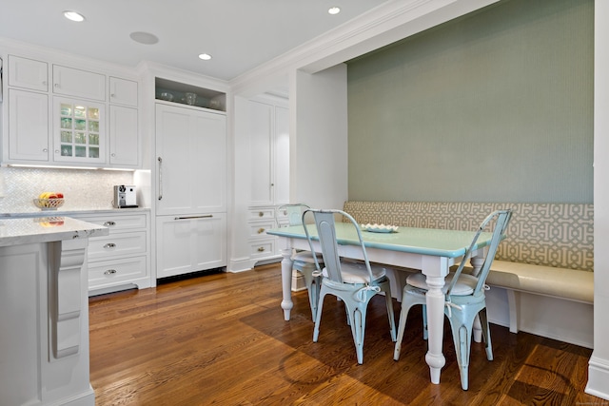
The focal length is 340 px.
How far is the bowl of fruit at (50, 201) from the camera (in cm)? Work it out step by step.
Edges: (33, 201), (64, 201)
Actual size ≈ 30.3 cm
Apparent size = 64 - 33 = 31 px
Depth = focal length * actual size / apparent size = 340 * 30.3 / 31 = 332.3 cm
